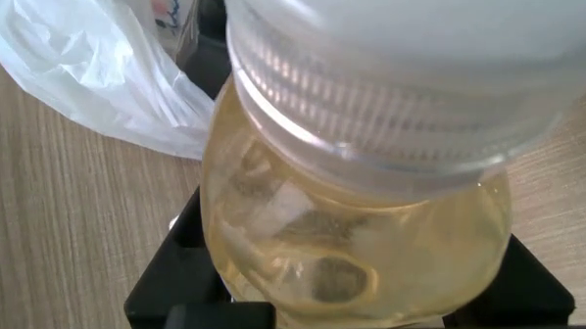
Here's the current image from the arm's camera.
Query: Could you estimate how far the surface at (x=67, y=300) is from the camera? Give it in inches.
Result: 7.5 inches.
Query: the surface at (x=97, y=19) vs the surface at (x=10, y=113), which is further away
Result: The surface at (x=10, y=113).
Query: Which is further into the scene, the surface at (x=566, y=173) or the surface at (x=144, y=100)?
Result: The surface at (x=566, y=173).
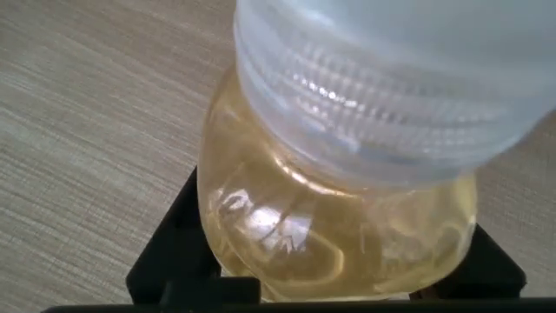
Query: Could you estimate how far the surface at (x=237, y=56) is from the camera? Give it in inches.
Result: 9.0 inches.
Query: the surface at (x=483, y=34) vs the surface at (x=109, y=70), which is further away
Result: The surface at (x=483, y=34).
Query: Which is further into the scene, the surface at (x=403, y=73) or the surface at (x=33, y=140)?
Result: The surface at (x=403, y=73).
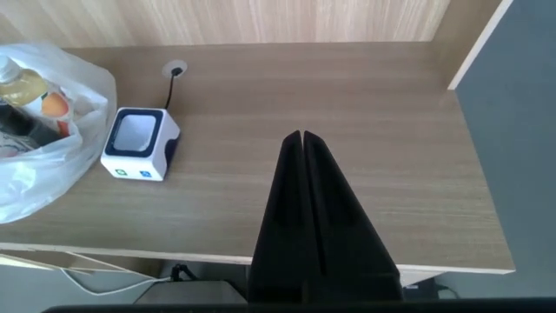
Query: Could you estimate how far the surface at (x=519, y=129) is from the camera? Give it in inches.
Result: 53.2 inches.
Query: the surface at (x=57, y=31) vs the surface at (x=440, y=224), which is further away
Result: The surface at (x=57, y=31).
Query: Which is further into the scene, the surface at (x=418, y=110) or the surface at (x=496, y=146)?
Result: The surface at (x=496, y=146).
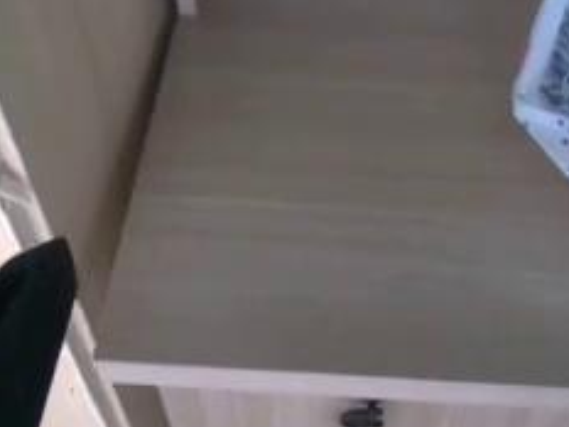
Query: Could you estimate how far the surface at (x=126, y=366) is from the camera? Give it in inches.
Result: 19.5 inches.
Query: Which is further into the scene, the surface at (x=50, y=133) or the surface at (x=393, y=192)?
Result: The surface at (x=393, y=192).
